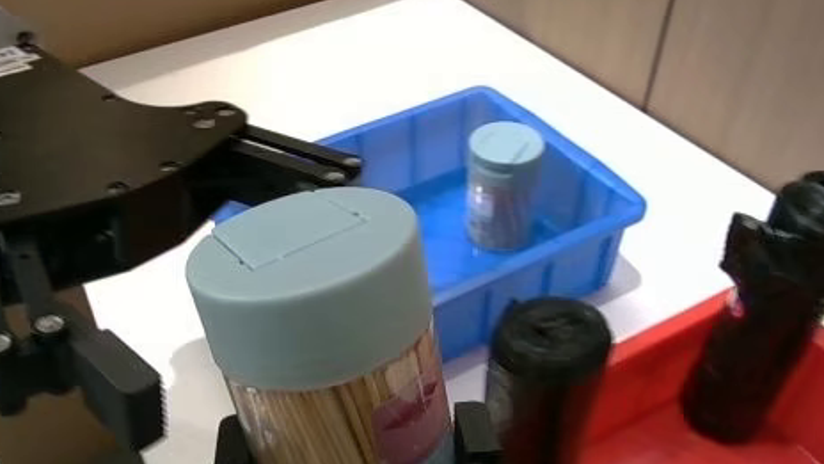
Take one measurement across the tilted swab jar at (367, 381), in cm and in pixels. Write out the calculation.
True size ≈ 4.1 cm
Edges: (235, 405), (442, 369)
Size in the image = √((442 − 235)² + (405 − 369)²) = 210 px
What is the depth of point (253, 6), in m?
0.81
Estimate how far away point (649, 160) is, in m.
0.58
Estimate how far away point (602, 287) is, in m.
0.48
